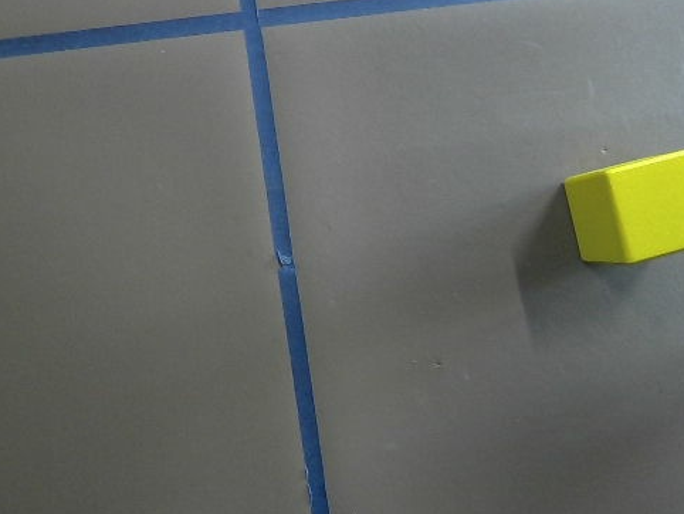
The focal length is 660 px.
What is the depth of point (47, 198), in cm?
34.7
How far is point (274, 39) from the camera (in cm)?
35.2
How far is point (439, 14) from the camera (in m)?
0.359
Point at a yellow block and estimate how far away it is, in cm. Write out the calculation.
Position in the image: (637, 210)
Opposite edges: (628, 162), (652, 257)
Size in pixels = √((652 - 628)² + (257 - 162)²) = 98 px
True size ≈ 4.8 cm
Depth = focal length · true size / size in pixels = 660 · 4.8 / 98 = 32.3 cm
